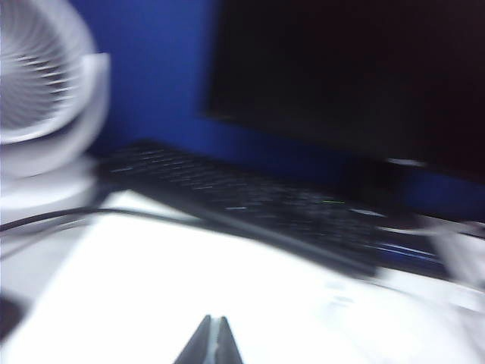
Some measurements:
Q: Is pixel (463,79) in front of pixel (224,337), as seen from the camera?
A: No.
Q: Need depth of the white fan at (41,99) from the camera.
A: 41.1 centimetres.
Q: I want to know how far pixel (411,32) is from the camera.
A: 41.3 centimetres.
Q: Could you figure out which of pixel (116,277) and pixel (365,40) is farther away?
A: Pixel (365,40).
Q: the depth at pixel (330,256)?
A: 44.9 centimetres.
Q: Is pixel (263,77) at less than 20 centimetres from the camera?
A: No.
